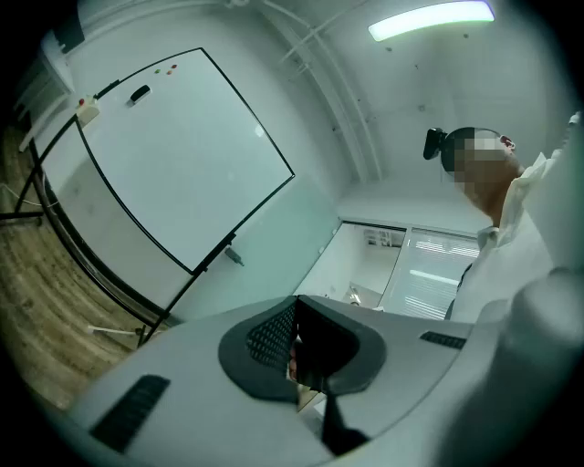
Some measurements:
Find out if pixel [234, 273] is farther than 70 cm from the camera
yes

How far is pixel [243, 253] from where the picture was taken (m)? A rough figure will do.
about 1.38 m

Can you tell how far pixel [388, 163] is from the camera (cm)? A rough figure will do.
about 206 cm

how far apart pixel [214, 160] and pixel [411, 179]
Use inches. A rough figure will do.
about 109 in

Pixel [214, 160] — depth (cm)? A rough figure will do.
about 66 cm

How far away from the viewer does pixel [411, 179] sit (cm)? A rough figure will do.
about 187 cm

